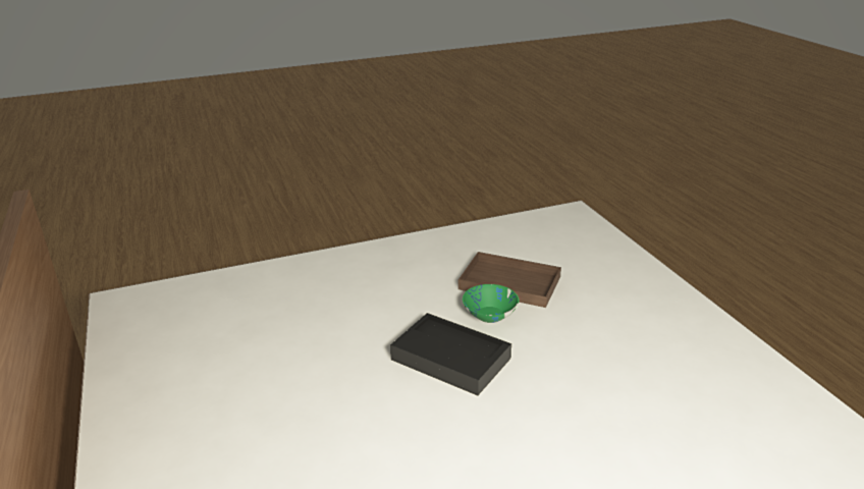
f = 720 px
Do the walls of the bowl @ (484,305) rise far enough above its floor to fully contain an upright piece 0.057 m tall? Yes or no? No.
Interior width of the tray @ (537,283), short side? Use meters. 0.091 m.
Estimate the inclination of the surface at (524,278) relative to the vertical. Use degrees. 90 deg.
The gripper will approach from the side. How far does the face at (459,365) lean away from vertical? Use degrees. 89 deg.
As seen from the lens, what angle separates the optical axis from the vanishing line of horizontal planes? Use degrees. 29 deg.
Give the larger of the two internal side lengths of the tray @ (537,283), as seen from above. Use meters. 0.138 m.
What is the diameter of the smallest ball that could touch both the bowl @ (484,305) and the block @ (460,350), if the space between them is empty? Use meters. 0.033 m.
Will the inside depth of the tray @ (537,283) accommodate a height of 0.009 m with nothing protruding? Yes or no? Yes.
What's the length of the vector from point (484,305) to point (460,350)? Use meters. 0.147 m.
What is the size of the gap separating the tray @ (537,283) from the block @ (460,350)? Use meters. 0.110 m.
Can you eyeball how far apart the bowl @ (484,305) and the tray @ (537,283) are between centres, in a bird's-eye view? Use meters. 0.096 m.
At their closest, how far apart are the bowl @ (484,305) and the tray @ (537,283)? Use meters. 0.010 m.
